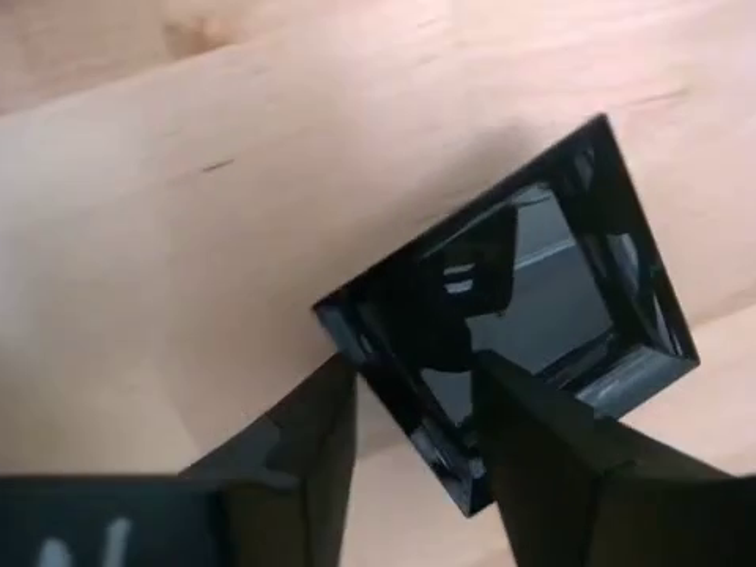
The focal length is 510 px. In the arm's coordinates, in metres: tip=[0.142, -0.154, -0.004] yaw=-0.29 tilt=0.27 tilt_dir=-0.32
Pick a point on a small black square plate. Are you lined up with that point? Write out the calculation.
Small black square plate: at (517, 322)
Spot straight below the gripper: (417, 377)
Error right in the picture ≈ 0.018 m
Error up in the picture ≈ 0.015 m
Picture right, in the arm's axes = (cos(yaw), sin(yaw)) = (cos(-0.29), sin(-0.29)) = (0.958, -0.286)
Picture up, in the arm's axes = (-sin(yaw), cos(yaw)) = (0.286, 0.958)
Move = error right * picture right + error up * picture up = 0.018 * (0.958, -0.286) + 0.015 * (0.286, 0.958) = (0.022, 0.009) m
Target = tip + move = (0.142, -0.154) + (0.022, 0.009) = (0.164, -0.145) m
Distance to move = sqrt(0.022^2 + 0.009^2) = 0.024 m
Lined up (within 0.02 m)? 0.024 >= 0.02, so no
